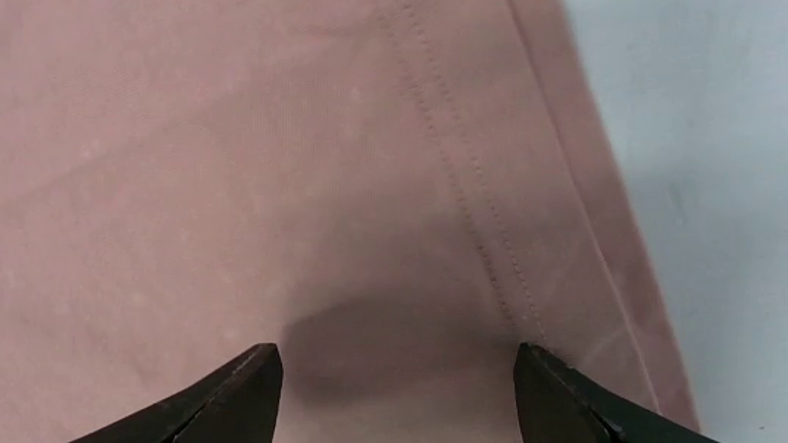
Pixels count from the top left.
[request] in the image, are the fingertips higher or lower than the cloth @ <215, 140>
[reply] lower
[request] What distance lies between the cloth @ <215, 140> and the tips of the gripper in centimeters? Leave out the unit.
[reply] 7.2
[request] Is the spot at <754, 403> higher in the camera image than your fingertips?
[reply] no
